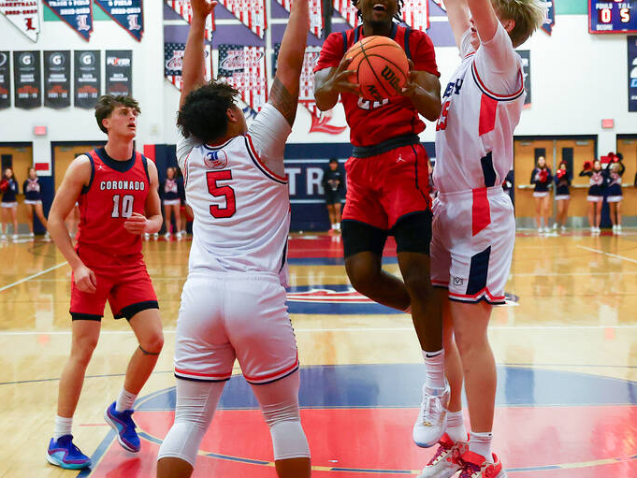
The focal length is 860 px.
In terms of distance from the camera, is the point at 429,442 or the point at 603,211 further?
the point at 603,211

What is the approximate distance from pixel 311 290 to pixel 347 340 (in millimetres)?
3101

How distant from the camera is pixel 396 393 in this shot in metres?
5.69

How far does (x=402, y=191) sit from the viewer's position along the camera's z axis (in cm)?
363

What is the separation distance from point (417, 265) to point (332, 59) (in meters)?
0.98

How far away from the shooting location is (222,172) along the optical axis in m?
3.18

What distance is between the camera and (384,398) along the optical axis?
18.3 ft

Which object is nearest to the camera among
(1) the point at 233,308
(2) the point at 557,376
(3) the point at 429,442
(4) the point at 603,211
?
(1) the point at 233,308

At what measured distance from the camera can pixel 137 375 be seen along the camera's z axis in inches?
181

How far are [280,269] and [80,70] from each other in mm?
18926

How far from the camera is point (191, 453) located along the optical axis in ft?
10.4

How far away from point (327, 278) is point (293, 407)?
28.0 feet

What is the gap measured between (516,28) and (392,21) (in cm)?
56

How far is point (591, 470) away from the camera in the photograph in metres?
4.13

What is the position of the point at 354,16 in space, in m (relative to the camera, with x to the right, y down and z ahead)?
(0.86, -5.40, 20.62)

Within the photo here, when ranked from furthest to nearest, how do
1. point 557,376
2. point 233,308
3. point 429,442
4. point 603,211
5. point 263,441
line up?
point 603,211 > point 557,376 > point 263,441 > point 429,442 > point 233,308

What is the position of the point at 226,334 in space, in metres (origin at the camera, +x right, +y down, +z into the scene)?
(-0.33, 0.34, 3.12)

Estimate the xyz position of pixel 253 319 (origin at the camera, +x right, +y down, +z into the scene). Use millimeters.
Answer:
(-229, 286, 3076)

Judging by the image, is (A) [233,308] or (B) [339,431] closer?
(A) [233,308]

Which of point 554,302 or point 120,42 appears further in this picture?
point 120,42

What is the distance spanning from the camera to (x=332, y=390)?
5782mm

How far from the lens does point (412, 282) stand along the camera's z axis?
3.68m

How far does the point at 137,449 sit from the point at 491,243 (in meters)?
2.20
